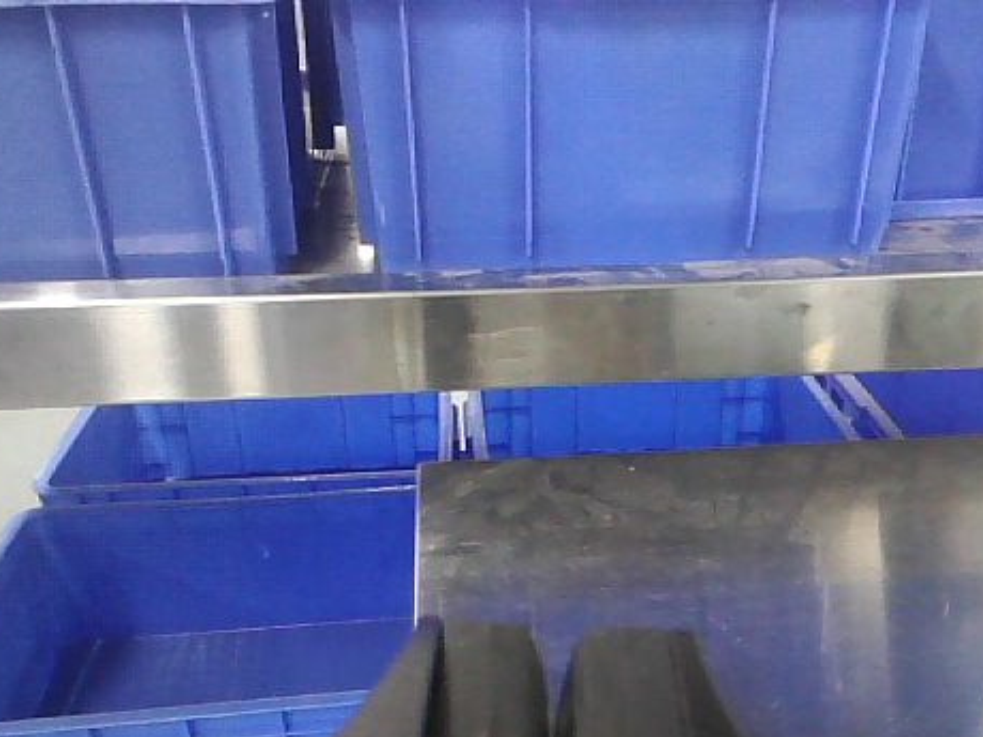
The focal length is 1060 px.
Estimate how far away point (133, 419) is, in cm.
139.2
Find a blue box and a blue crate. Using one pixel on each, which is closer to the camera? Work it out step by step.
Blue box: pixel (533, 133), depth ≈ 59.8 cm
Blue crate: pixel (144, 663), depth ≈ 113.6 cm
Comparison: 59.8 < 113.6
Answer: blue box
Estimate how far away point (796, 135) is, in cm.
61.3
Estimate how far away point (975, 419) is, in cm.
128.3
